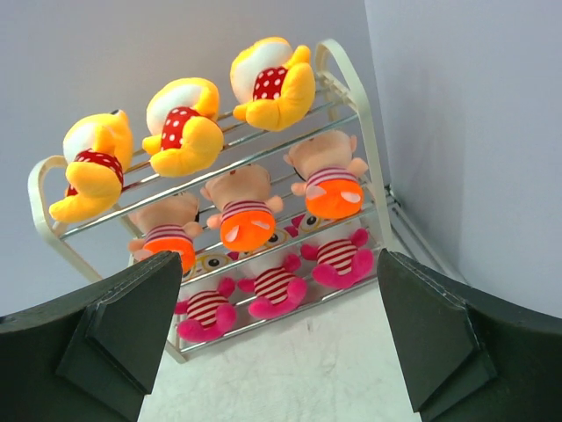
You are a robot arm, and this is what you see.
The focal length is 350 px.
the point at (58, 182) depth value (inches) = 26.3
depth reading for the point at (431, 162) (inches) = 23.8
closest between the point at (309, 299) and the point at (115, 147) = point at (115, 147)
